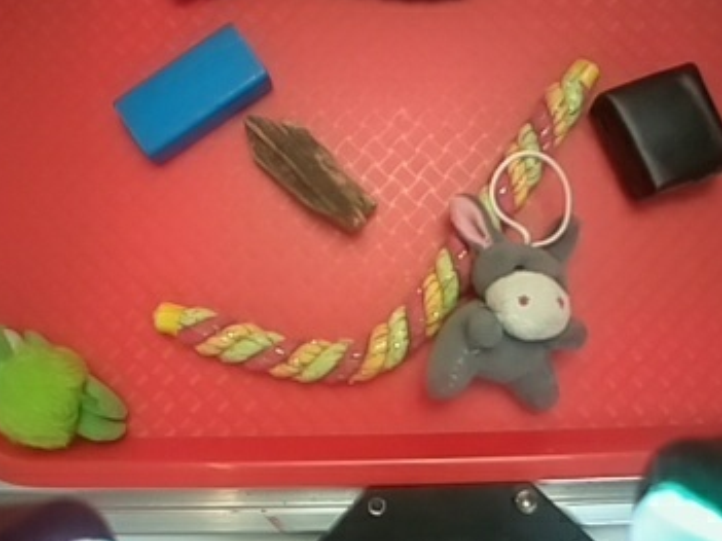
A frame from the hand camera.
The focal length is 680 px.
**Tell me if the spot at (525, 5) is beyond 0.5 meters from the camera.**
no

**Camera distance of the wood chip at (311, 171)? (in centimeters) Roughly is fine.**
Close to 28 centimeters.

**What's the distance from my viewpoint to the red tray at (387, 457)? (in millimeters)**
The depth is 270 millimeters.

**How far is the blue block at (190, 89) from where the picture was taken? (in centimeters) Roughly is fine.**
The depth is 29 centimeters.

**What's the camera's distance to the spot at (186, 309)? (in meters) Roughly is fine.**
Looks like 0.28 meters.

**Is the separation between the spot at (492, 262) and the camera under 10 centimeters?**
no

